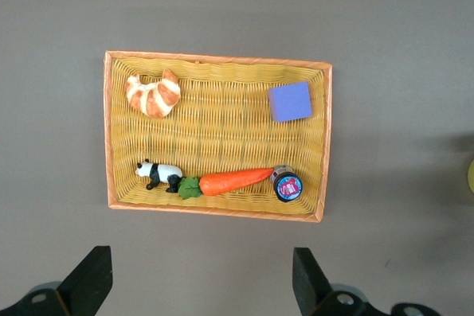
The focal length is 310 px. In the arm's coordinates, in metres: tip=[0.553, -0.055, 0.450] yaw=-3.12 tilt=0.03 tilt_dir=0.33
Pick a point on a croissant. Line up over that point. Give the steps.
Croissant: pixel (156, 98)
Spot straight below the gripper: (223, 158)
Error right in the image ≈ -0.118 m
Error up in the image ≈ 0.117 m
Image right, in the arm's axes = (cos(yaw), sin(yaw)) = (cos(-3.12), sin(-3.12)) = (-1.000, -0.022)
Image up, in the arm's axes = (-sin(yaw), cos(yaw)) = (0.022, -1.000)
Move = error right × image right + error up × image up = -0.118 × (-1.000, -0.022) + 0.117 × (0.022, -1.000) = (0.121, -0.114) m
Target = tip + move = (0.553, -0.055) + (0.121, -0.114) = (0.674, -0.169) m
Length of the move = √(0.121² + (-0.114)²) = 0.166 m
Lined up before moving (within 0.02 m)? 0.166 ≥ 0.02, so no
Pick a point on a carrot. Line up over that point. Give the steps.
Carrot: pixel (214, 185)
Spot straight below the gripper: (223, 158)
Error right in the image ≈ -0.017 m
Error up in the image ≈ -0.048 m
Image right, in the arm's axes = (cos(yaw), sin(yaw)) = (cos(-3.12), sin(-3.12)) = (-1.000, -0.022)
Image up, in the arm's axes = (-sin(yaw), cos(yaw)) = (0.022, -1.000)
Move = error right × image right + error up × image up = -0.017 × (-1.000, -0.022) + (-0.048) × (0.022, -1.000) = (0.016, 0.048) m
Target = tip + move = (0.553, -0.055) + (0.016, 0.048) = (0.569, -0.007) m
Length of the move = √(0.016² + 0.048²) = 0.051 m
Lined up before moving (within 0.02 m)? 0.051 ≥ 0.02, so no
